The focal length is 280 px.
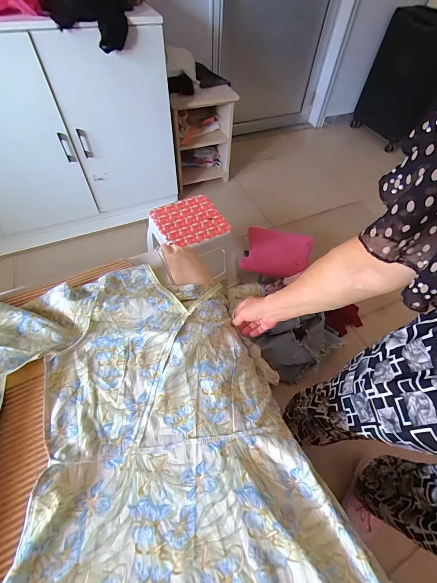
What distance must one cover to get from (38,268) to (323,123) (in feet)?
7.13

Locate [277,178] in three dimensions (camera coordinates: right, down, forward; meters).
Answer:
(0.404, -0.782, 1.815)

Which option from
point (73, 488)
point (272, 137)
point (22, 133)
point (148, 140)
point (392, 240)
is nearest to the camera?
point (392, 240)

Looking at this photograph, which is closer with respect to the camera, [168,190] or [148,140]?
[148,140]

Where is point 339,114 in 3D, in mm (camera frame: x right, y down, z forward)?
(920, -1358, 1971)

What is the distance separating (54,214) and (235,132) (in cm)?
133.3

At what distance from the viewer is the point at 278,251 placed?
1082 millimetres

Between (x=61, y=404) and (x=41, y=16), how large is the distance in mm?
1088

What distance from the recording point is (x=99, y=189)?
125.3 cm

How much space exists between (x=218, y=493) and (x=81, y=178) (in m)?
1.24

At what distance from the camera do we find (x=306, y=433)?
29.43 inches

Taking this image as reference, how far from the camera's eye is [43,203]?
1215 millimetres

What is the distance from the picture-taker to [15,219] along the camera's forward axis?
3.998 feet

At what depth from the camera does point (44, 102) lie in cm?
91.1

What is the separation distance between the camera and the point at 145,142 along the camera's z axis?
121.4 centimetres

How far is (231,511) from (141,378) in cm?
23.3

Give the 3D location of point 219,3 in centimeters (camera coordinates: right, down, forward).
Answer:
(0.6, -138.0, 120.8)

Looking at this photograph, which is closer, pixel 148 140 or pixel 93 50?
pixel 93 50

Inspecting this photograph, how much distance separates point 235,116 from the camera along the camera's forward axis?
1812 millimetres

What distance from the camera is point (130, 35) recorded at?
2.771 ft

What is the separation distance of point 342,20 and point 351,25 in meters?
0.07

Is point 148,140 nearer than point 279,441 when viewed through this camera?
No

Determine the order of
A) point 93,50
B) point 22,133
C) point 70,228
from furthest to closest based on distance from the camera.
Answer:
point 70,228 > point 22,133 > point 93,50
